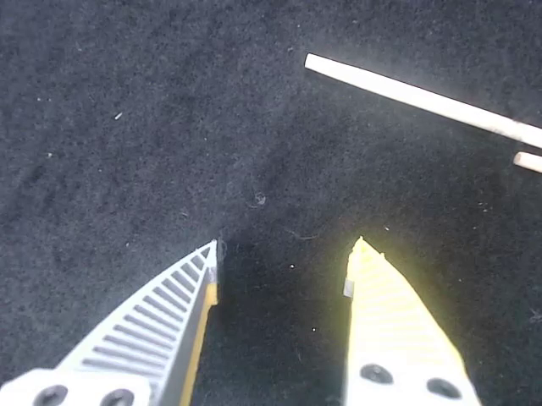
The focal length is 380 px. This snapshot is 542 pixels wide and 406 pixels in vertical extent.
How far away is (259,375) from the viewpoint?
111 mm

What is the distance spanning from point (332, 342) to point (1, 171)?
0.107 metres

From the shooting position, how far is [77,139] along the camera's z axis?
0.109 meters

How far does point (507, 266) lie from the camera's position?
0.368 ft

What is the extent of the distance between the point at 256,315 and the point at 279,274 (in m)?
0.014

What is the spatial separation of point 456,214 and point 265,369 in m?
0.072

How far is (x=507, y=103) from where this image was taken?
11.2cm

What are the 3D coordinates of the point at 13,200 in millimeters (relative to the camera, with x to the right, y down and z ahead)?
(-73, -1, 109)

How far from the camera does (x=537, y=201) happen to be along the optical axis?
11.3 centimetres

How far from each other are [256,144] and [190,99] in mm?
23

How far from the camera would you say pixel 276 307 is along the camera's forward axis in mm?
111

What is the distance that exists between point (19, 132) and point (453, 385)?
0.124 metres

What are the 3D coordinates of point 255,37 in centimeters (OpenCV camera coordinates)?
(-0.5, -4.7, 11.0)

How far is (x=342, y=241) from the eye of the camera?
0.111 m

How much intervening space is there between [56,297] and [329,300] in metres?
0.078

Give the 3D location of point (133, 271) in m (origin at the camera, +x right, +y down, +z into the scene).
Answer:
(-0.039, 0.020, 0.110)

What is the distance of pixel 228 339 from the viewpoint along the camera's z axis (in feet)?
0.363

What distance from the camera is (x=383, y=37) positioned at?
11.1 cm
